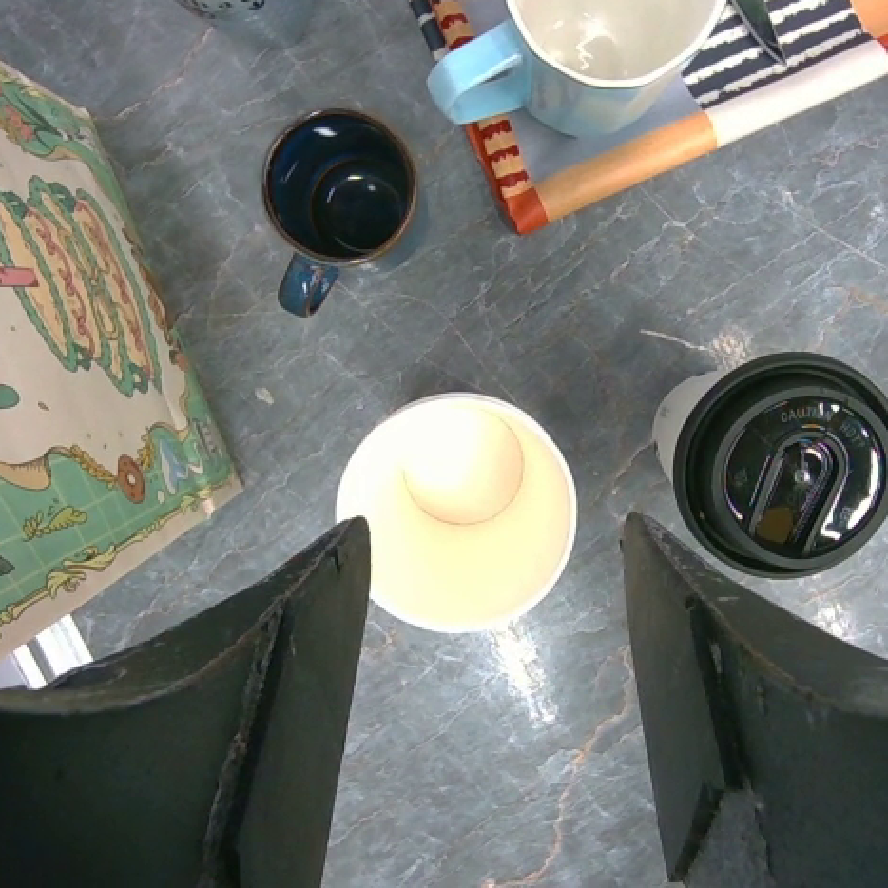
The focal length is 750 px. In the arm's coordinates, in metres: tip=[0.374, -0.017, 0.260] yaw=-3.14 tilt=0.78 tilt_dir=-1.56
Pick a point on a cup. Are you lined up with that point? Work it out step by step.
Cup: pixel (588, 50)
Spot straight below the gripper: (502, 424)
Offset right in the image ≈ 0.042 m
Offset up in the image ≈ 0.184 m
Image right, in the arm's axes = (cos(yaw), sin(yaw)) = (cos(-3.14), sin(-3.14)) = (-1.000, -0.002)
Image up, in the arm's axes = (-sin(yaw), cos(yaw)) = (0.002, -1.000)
Move = offset right * image right + offset up * image up = 0.042 * (-1.000, -0.002) + 0.184 * (0.002, -1.000) = (-0.042, -0.184) m
New position = tip + move = (0.374, -0.017) + (-0.042, -0.184) = (0.332, -0.201) m
Length of the move = sqrt((-0.042)^2 + (-0.184)^2) = 0.189 m
Lined up (within 0.02 m)? 0.189 >= 0.02, so no
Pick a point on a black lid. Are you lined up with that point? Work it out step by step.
Black lid: pixel (790, 449)
Spot straight below the gripper: (502, 424)
Offset right in the image ≈ 0.108 m
Offset up in the image ≈ -0.001 m
Image right, in the arm's axes = (cos(yaw), sin(yaw)) = (cos(-3.14), sin(-3.14)) = (-1.000, -0.002)
Image up, in the arm's axes = (-sin(yaw), cos(yaw)) = (0.002, -1.000)
Move = offset right * image right + offset up * image up = 0.108 * (-1.000, -0.002) + (-0.001) * (0.002, -1.000) = (-0.108, 0.001) m
New position = tip + move = (0.374, -0.017) + (-0.108, 0.001) = (0.266, -0.016) m
Length of the move = sqrt((-0.108)^2 + 0.001^2) = 0.108 m
Lined up (within 0.02 m)? 0.108 >= 0.02, so no
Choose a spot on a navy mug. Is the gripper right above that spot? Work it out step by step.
Navy mug: pixel (337, 170)
Spot straight below the gripper: (502, 424)
Offset right in the image ≈ -0.079 m
Offset up in the image ≈ 0.123 m
Image right, in the arm's axes = (cos(yaw), sin(yaw)) = (cos(-3.14), sin(-3.14)) = (-1.000, -0.002)
Image up, in the arm's axes = (-sin(yaw), cos(yaw)) = (0.002, -1.000)
Move = offset right * image right + offset up * image up = -0.079 * (-1.000, -0.002) + 0.123 * (0.002, -1.000) = (0.079, -0.123) m
New position = tip + move = (0.374, -0.017) + (0.079, -0.123) = (0.453, -0.140) m
Length of the move = sqrt(0.079^2 + (-0.123)^2) = 0.146 m
Lined up (within 0.02 m)? 0.146 >= 0.02, so no
